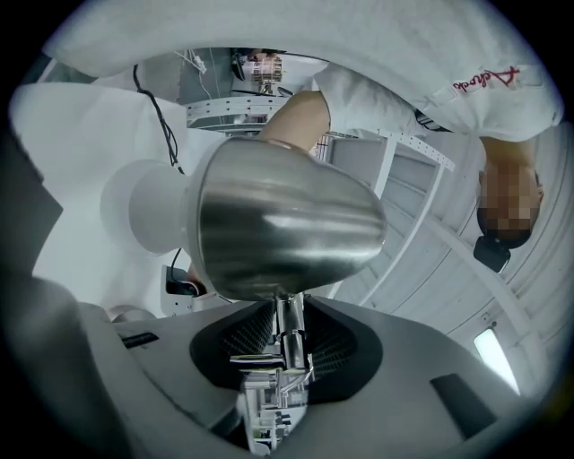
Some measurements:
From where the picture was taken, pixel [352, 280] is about 130.2 centimeters away.
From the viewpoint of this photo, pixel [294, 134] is 16.8 centimeters away.
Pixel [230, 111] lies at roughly 28.9 centimeters from the camera.
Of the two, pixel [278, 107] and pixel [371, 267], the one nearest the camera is pixel [278, 107].
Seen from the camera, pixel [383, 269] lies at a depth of 89.1 centimeters.
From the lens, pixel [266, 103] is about 29.1 centimeters away.
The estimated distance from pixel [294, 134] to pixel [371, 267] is 120.6 centimeters.
